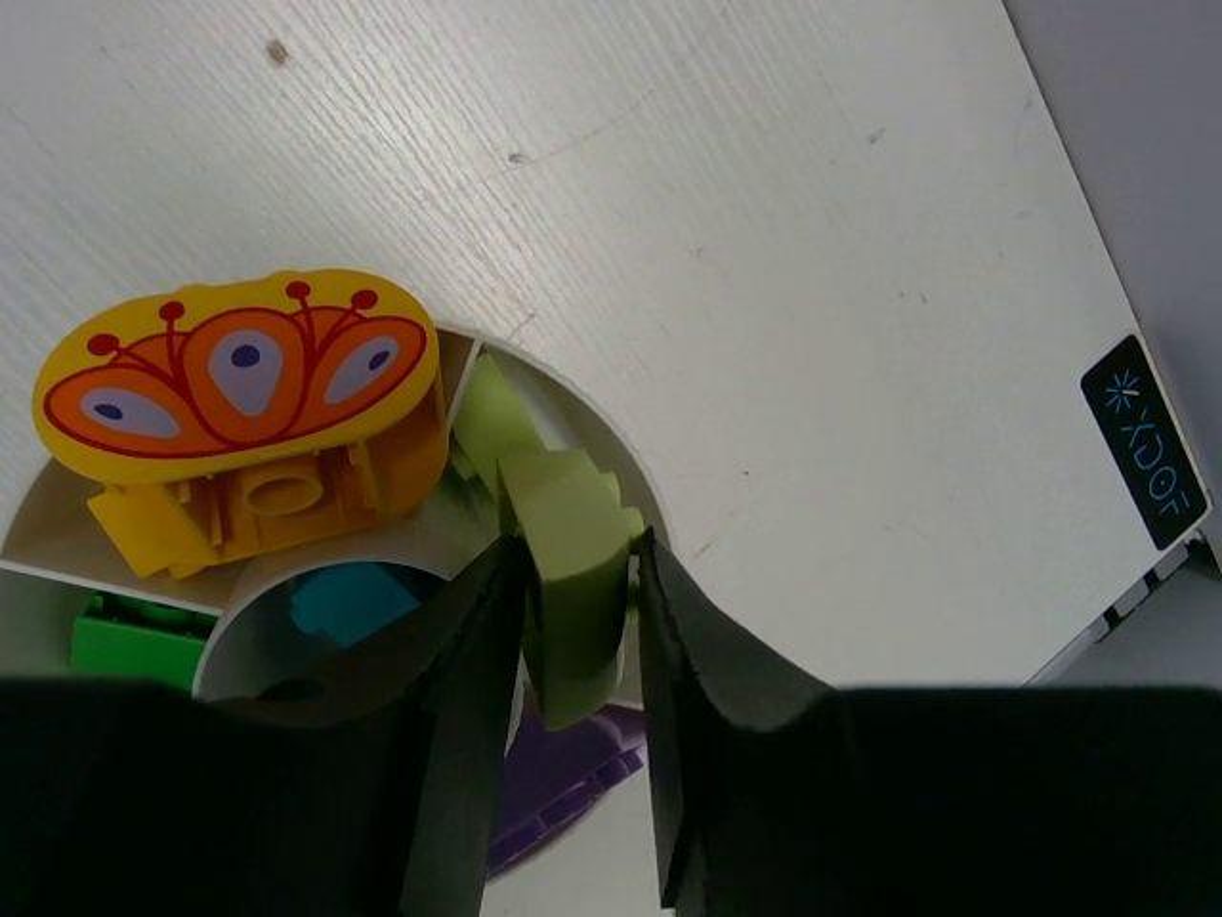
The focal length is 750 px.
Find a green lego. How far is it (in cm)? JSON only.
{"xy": [138, 639], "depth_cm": 17.3}
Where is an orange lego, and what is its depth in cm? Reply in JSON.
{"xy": [252, 419], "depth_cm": 11.9}
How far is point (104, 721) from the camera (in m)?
0.035
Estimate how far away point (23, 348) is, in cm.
21.6
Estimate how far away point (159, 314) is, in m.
0.126
